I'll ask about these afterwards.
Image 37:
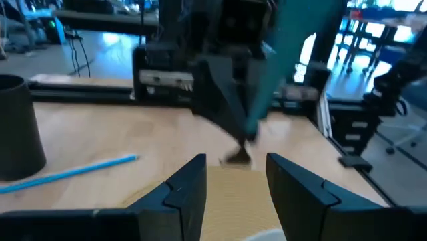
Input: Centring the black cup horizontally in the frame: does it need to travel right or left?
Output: Right
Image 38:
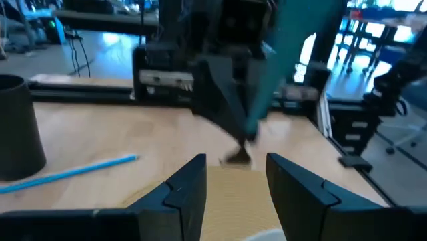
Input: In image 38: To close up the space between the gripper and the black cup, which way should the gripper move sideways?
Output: Left
